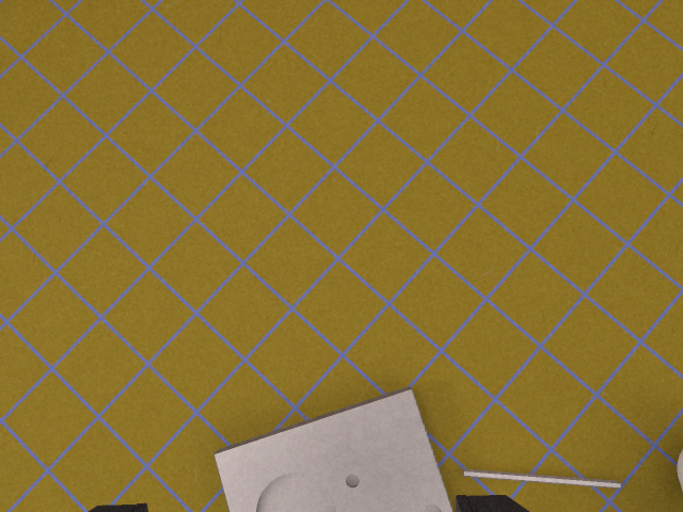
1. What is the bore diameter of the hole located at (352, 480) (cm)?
0.6 centimetres
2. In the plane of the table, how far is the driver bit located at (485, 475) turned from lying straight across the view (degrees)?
4 deg
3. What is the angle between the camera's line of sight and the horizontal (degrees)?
81 deg
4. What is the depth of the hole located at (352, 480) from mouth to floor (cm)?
0.3 centimetres
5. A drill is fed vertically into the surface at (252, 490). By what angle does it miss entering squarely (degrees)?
0 deg
